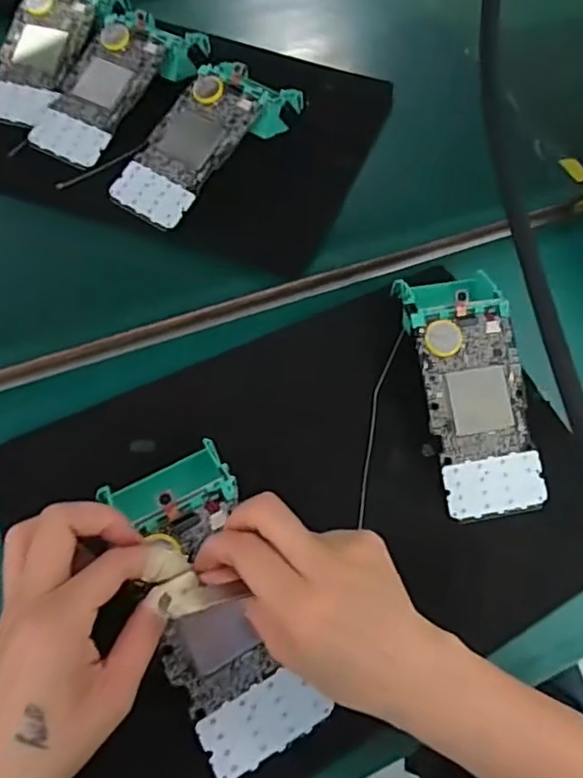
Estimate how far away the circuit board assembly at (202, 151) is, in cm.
51.2
